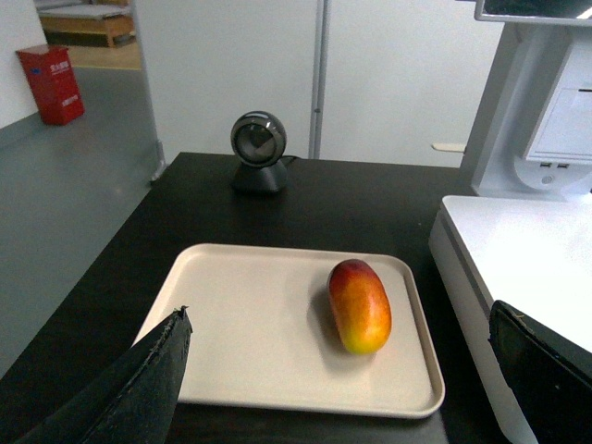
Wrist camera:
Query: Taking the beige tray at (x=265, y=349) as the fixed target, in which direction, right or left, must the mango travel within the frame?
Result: Left.
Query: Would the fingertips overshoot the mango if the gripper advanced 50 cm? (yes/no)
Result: Yes.
